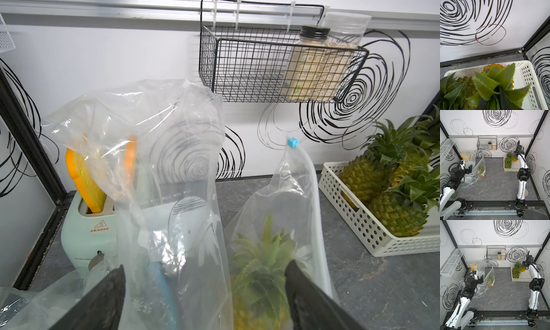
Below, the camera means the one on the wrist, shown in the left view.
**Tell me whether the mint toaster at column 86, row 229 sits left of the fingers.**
Yep.

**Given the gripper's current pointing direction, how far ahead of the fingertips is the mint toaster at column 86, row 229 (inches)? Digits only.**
5.9

